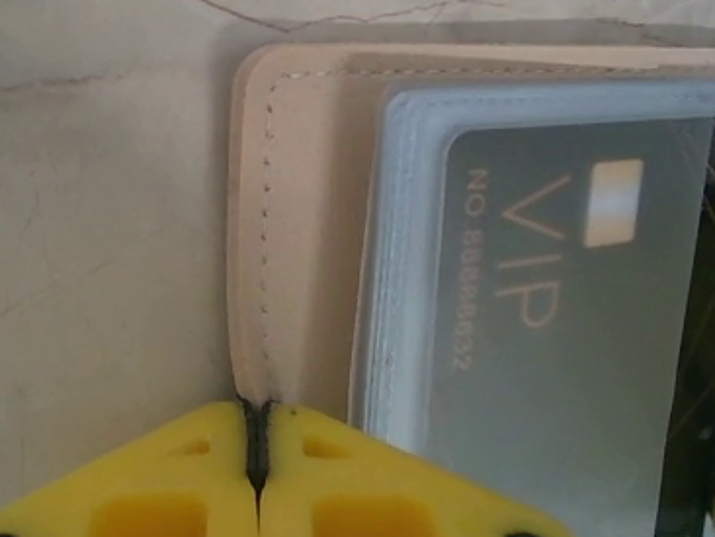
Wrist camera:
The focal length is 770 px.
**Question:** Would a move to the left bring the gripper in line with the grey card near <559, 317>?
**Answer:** No

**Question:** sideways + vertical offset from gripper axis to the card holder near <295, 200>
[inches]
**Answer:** Right by 0.2 in; up by 1.1 in

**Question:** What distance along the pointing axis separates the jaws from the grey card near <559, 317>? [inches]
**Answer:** Roughly 0.7 in

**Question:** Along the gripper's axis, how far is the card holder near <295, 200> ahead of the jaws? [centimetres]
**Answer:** Roughly 1.2 cm

